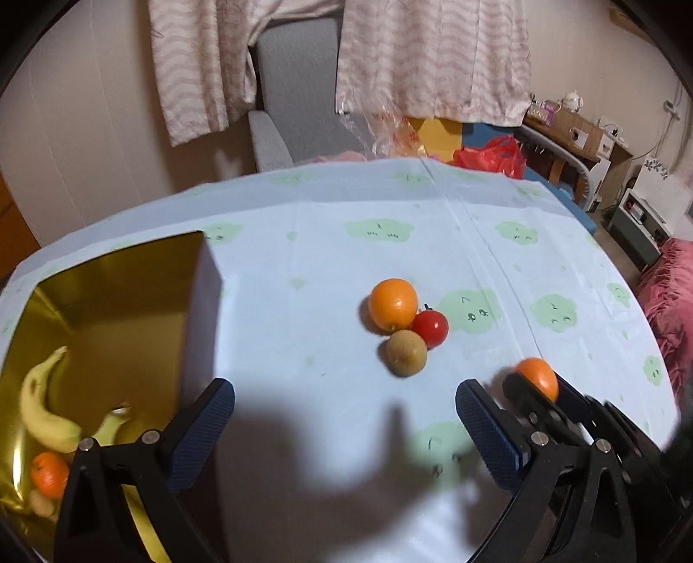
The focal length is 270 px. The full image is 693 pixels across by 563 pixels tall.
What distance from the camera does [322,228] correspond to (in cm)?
26.6

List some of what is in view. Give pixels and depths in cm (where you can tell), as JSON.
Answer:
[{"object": "held orange", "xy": [537, 379], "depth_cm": 13.5}, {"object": "grey chair", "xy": [299, 108], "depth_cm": 67.8}, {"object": "mandarin", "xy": [50, 474]}, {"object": "gold tray", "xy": [121, 312], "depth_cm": 19.6}]

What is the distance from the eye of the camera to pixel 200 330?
15.2 centimetres

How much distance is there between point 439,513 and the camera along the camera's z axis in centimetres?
11.2

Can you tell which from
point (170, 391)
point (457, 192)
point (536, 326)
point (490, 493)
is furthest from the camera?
point (457, 192)

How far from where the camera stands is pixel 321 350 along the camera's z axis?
183 mm

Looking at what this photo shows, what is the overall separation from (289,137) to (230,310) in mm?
759

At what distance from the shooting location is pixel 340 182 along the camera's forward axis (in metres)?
0.325

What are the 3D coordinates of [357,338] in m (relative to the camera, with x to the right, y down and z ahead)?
(0.009, 0.026, 0.190)

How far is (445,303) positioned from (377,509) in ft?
0.533

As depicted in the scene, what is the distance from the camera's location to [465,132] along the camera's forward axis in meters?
0.856

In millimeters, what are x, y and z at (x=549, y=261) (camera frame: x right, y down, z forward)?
(246, -49, 246)

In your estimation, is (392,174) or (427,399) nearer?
(427,399)

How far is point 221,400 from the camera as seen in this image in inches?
3.66

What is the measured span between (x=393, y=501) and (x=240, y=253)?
24.3 centimetres

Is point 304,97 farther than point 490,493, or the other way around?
point 304,97

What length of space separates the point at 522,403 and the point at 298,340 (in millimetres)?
158

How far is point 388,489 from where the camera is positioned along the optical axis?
0.125 meters
